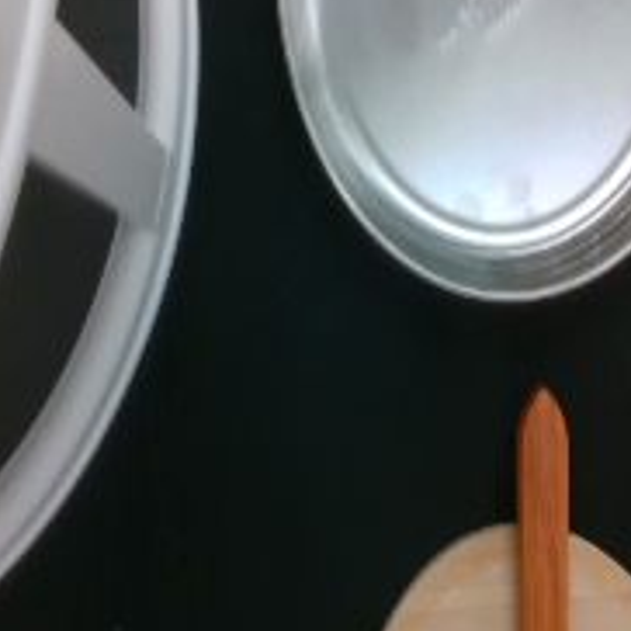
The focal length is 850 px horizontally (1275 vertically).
Prompt: I need to know: is the disc at pixel (438,629) over 45 cm from the camera?
Response: No

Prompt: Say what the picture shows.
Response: A round silver metal object, part of a large pale ring-shaped object with a spoke, and a pointed wooden stick over a round light-wood piece appear against a black surface.

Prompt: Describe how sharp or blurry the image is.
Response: The image is somewhat soft and blurry, with little fine detail.

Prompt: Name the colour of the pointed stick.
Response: Reddish-brown orange

